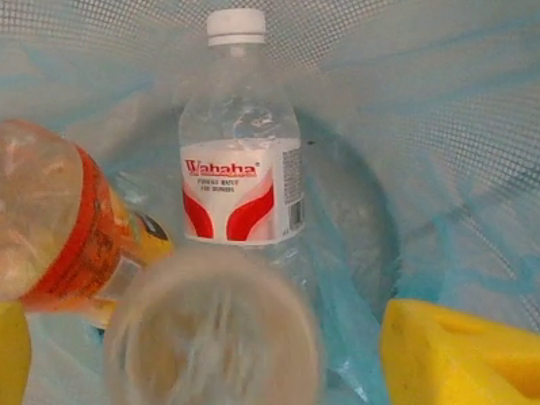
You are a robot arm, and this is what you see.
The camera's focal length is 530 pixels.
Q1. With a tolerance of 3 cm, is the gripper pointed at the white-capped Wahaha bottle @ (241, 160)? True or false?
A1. False.

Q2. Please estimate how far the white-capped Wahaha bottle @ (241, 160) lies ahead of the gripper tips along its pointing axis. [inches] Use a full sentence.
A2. Ignoring sideways offset, the white-capped Wahaha bottle @ (241, 160) is ahead of the fingertips along the tool axis by 6.9 in.

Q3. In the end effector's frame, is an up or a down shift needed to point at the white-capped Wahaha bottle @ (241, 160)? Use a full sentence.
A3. To aim directly at the white-capped Wahaha bottle @ (241, 160), the end effector must shift, in its own frame, down.

